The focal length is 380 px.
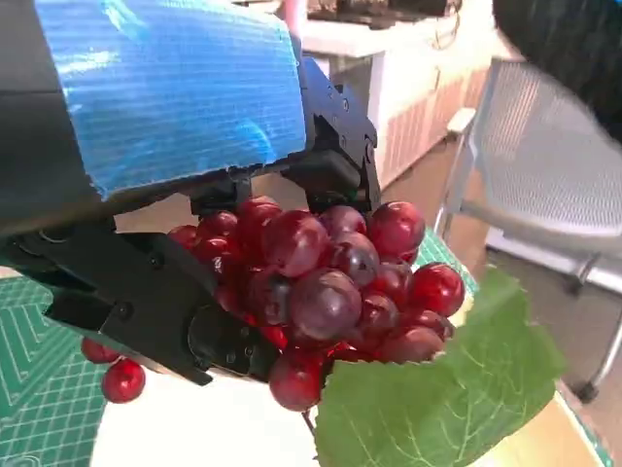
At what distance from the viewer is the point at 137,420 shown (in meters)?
0.246

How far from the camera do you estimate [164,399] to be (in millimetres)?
259

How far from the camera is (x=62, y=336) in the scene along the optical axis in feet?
1.420

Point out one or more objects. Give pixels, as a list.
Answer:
- grapes (330, 282)
